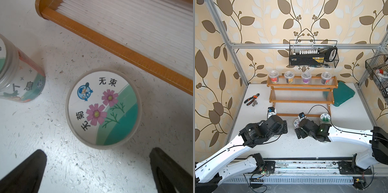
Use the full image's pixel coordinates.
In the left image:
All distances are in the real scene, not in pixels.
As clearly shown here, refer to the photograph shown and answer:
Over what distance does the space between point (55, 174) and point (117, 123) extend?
6.06 inches

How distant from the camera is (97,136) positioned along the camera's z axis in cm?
11.2

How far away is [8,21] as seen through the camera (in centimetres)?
26.5

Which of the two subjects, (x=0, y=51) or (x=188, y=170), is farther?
(x=188, y=170)

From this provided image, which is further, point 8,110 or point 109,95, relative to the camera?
point 8,110

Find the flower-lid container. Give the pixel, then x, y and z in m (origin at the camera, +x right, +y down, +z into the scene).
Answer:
(103, 107), at (0.008, 0.011, 0.117)

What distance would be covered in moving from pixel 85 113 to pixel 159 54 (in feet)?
0.644

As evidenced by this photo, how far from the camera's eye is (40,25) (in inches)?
10.06

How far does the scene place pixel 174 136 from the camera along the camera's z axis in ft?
0.609

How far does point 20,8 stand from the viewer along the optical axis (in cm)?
27.2

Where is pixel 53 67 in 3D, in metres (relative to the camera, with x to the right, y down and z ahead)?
(-0.091, -0.059, 0.229)

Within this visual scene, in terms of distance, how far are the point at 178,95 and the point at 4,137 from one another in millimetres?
334

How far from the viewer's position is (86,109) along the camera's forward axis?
11.8 centimetres

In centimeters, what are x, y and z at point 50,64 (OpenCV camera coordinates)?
(-9.9, -6.4, 23.1)

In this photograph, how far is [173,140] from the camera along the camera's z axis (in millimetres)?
185

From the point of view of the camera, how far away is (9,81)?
0.149 metres

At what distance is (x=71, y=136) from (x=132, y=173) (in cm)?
11.6
